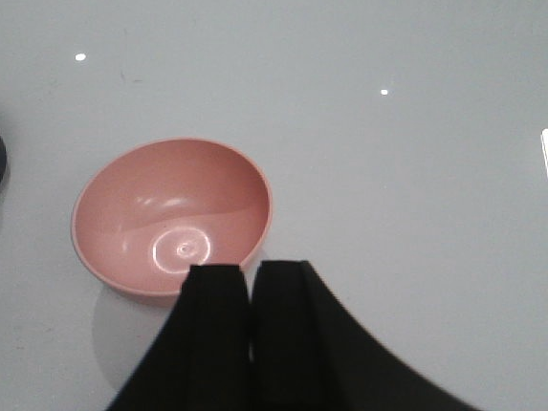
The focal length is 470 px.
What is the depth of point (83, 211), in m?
0.323
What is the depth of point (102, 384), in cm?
29.9
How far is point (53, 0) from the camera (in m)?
0.659
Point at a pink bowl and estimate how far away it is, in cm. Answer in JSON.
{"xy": [175, 205], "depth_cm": 37.2}
